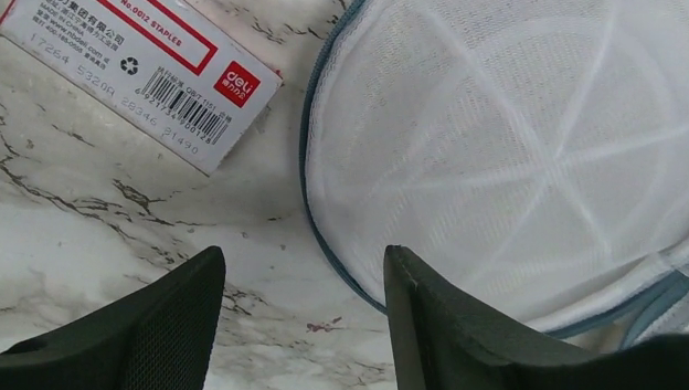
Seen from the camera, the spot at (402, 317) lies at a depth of 4.4in.
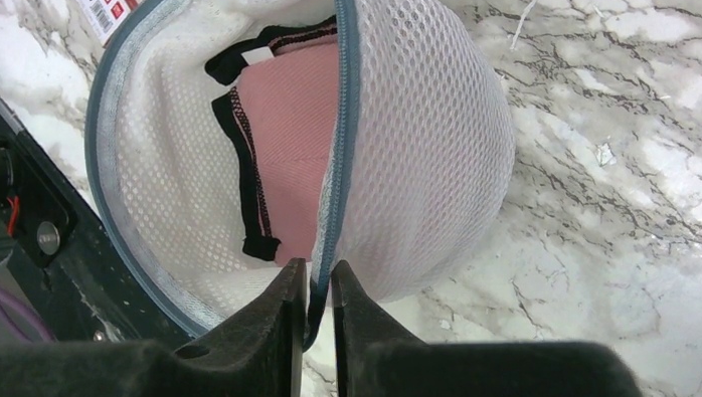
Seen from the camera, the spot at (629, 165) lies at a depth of 8.5in.
